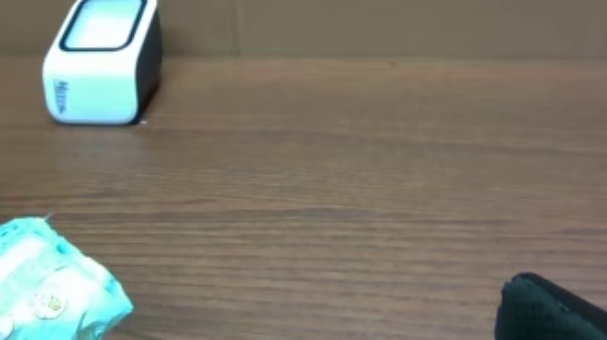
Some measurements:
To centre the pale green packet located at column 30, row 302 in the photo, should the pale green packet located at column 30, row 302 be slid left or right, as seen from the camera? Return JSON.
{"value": "right"}
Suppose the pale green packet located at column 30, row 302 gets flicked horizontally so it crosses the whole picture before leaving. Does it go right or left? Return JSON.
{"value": "right"}
